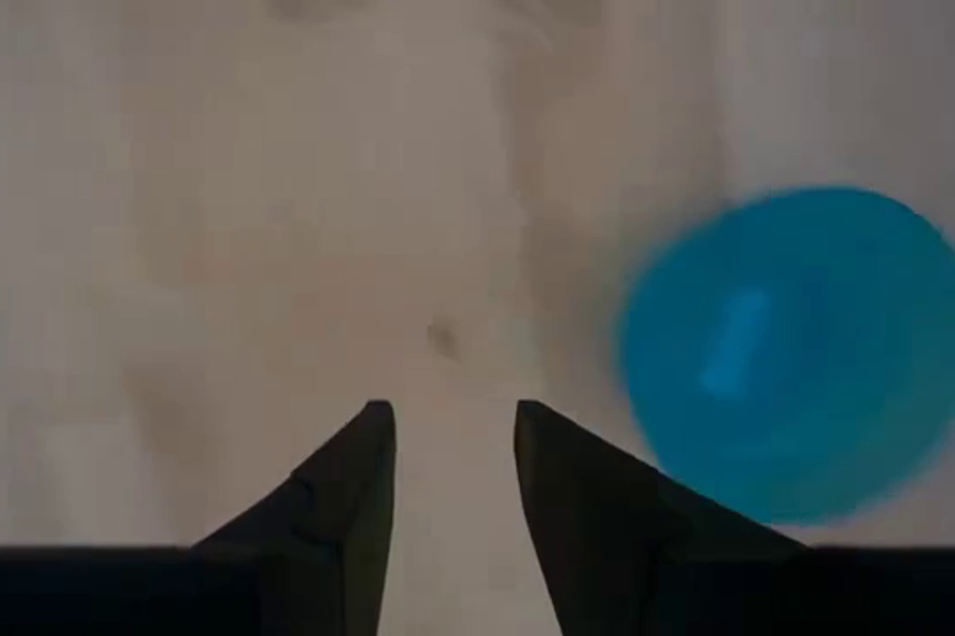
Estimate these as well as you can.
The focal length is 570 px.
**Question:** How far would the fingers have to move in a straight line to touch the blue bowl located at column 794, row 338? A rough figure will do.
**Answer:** 20 centimeters.

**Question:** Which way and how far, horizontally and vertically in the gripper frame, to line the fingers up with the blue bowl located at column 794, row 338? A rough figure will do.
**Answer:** Right: 15 centimeters, down: 3 centimeters.

